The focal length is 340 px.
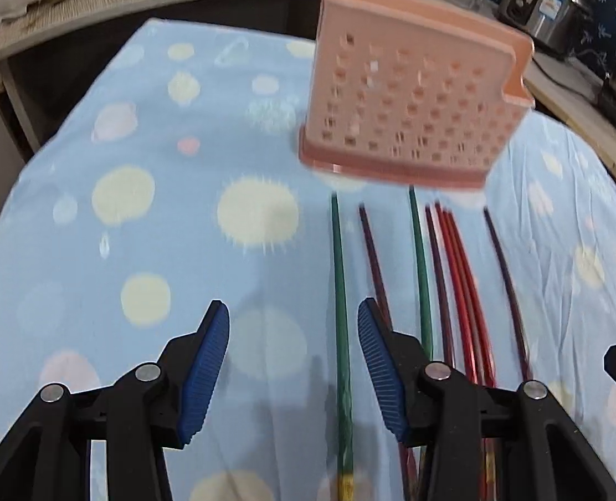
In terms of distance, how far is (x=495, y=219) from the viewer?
0.282m

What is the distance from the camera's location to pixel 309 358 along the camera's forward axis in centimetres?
19.8

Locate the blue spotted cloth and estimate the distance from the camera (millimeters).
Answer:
(125,245), 213 millimeters

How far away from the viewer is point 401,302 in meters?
0.227

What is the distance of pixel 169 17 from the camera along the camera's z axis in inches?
15.65

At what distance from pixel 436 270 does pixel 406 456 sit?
135 mm

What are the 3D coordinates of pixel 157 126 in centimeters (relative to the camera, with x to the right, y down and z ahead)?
(-13.7, -11.1, 27.3)

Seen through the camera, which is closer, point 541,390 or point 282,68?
point 541,390

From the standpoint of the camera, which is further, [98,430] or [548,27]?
[548,27]

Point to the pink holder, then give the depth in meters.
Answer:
(412, 95), 0.216 meters

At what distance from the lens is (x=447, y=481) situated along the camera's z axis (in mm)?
47

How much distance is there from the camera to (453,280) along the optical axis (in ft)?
0.789

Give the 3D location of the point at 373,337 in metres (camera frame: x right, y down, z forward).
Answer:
(0.021, 0.028, 0.106)

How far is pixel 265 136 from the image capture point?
0.955 ft

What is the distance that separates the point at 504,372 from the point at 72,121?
434 mm

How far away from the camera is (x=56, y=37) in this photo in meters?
0.319

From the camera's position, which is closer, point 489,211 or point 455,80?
point 455,80

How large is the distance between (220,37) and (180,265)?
315 mm

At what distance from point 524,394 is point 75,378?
0.217m
